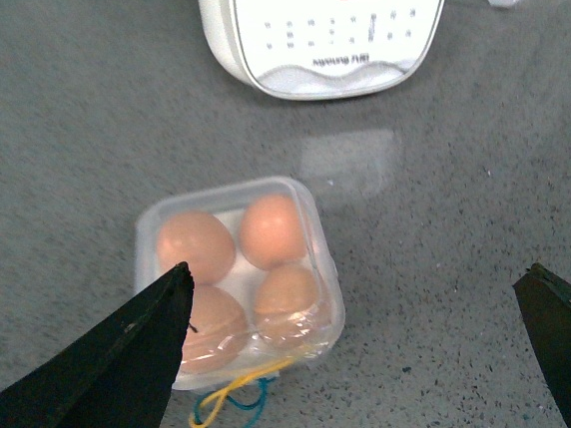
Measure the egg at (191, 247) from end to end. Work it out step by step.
Real size: about 4.0 cm
Edge pixels: (157, 247), (235, 247)
Size in pixels = 235 - 157 = 78 px
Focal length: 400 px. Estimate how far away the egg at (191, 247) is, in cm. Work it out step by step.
Distance from the camera = focal length * real size / size in pixels = 400 * 4.0 / 78 = 20.5 cm
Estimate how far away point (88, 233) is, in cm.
27.4
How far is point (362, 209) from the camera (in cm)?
29.1
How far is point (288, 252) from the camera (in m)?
0.211
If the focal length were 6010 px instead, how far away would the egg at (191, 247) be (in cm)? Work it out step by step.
Distance from the camera = focal length * real size / size in pixels = 6010 * 4.0 / 78 = 308.2 cm
